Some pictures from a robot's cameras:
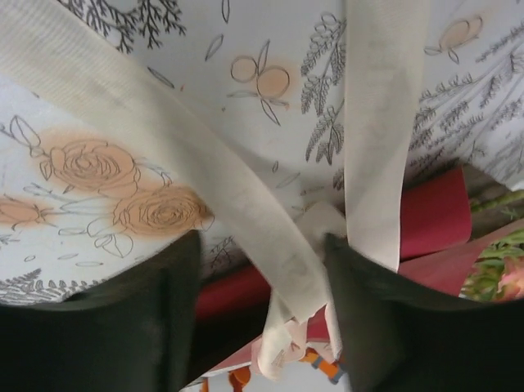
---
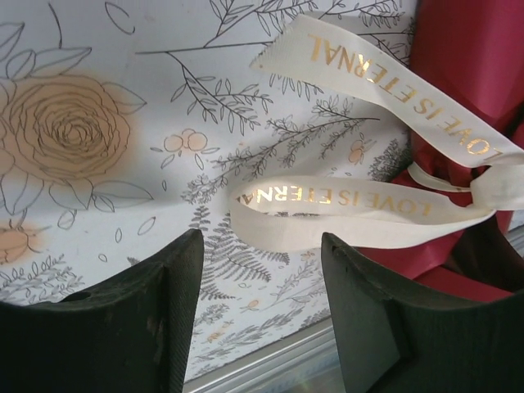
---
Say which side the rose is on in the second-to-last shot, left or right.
left

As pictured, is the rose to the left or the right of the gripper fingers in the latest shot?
left

